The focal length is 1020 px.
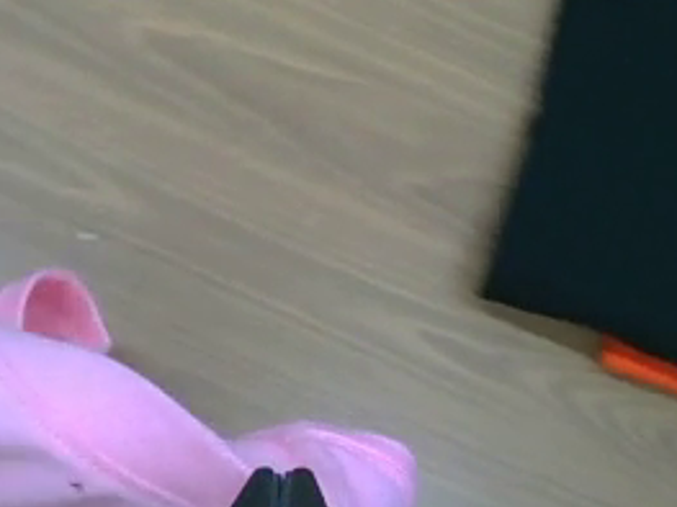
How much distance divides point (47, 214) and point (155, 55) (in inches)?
3.29

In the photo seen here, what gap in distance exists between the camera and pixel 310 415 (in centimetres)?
40.3

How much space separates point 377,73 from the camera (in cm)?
45.4

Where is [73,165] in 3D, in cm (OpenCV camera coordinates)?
(-10.8, -3.5, 41.8)

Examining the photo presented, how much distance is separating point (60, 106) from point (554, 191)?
205mm

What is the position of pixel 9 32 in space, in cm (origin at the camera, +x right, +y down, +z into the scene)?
(-13.7, -9.1, 43.0)

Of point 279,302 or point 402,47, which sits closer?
point 279,302

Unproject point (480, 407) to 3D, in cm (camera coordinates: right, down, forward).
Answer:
(5.8, 6.4, 41.6)

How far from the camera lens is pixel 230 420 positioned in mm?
397

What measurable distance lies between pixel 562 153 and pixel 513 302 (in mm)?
67

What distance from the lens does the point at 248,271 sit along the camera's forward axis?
1.367 ft

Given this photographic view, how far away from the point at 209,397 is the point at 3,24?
178 mm

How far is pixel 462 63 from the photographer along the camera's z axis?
46.3 cm

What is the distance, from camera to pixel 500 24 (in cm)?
47.2

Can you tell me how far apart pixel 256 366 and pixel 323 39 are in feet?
0.49

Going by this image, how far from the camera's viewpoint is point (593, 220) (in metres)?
0.42

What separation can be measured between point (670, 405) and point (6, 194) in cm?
28.9

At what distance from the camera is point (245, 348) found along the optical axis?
0.41 metres

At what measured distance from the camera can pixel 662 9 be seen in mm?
455
